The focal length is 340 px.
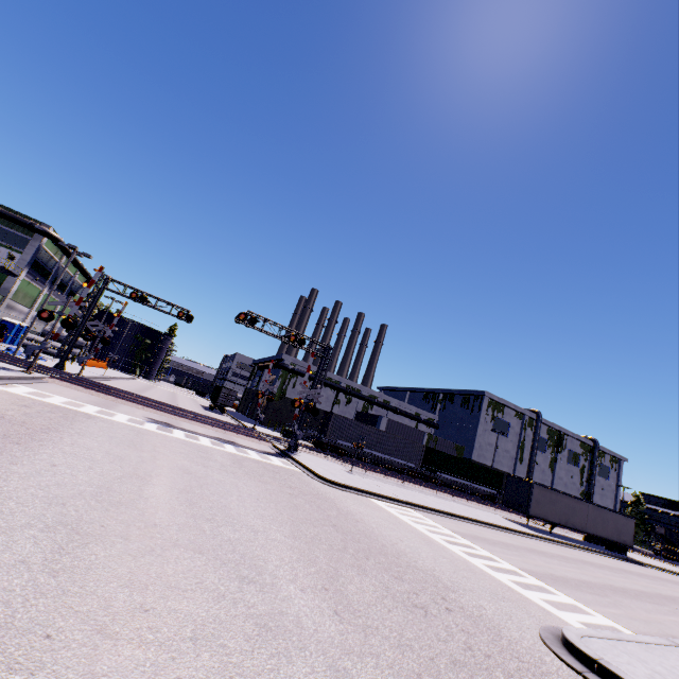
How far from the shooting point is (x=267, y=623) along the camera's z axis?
457cm

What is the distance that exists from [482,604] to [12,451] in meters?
11.3

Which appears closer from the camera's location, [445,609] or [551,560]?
[445,609]

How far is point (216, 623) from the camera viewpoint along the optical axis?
4.24 m

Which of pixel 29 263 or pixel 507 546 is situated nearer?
pixel 507 546

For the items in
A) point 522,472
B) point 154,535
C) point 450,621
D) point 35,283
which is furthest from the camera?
point 522,472

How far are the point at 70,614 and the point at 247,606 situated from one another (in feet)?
7.03

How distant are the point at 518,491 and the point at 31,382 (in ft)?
118

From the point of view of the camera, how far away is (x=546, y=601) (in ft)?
32.7

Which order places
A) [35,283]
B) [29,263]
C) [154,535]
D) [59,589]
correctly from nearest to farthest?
1. [59,589]
2. [154,535]
3. [29,263]
4. [35,283]

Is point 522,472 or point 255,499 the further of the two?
point 522,472

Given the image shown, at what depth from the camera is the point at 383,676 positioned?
4289 millimetres

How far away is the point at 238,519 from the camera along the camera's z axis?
8.15 meters

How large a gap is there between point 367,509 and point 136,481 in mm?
9537

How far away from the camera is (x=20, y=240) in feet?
135

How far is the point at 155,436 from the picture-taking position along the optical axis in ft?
49.3

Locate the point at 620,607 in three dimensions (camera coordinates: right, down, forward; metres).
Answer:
(10.06, 9.60, 12.17)

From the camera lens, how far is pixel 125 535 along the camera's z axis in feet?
18.5

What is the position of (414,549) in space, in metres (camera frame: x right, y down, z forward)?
(2.38, 6.65, 10.78)

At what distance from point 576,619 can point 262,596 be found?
935cm

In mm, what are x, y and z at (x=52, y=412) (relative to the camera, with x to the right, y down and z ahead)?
(-10996, 2784, 13008)

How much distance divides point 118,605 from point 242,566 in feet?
7.54

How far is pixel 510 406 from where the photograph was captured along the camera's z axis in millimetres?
55750
